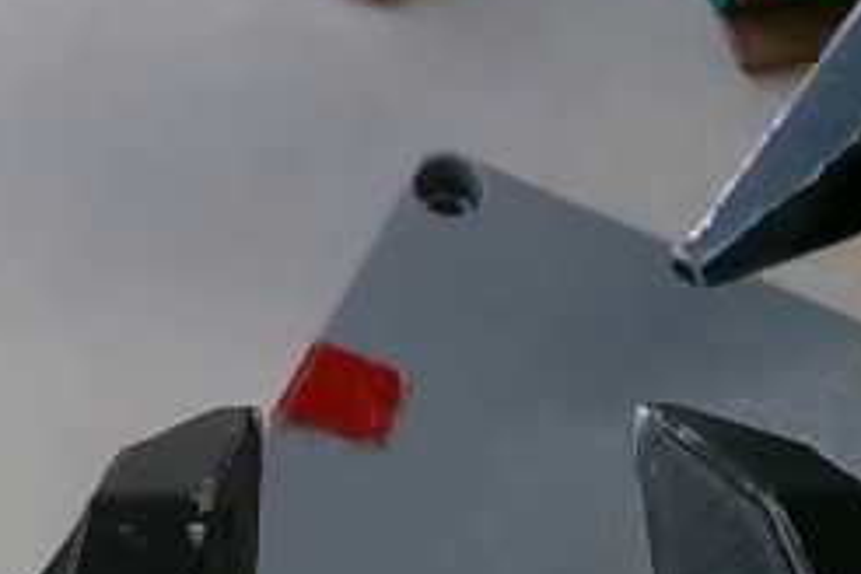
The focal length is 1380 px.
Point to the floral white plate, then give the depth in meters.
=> I can't find the floral white plate in this picture.
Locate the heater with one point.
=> The camera can't see the heater from here.
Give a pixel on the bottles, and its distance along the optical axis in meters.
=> I can't see the bottles here.
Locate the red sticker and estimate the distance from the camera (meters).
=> (x=341, y=397), 0.138m
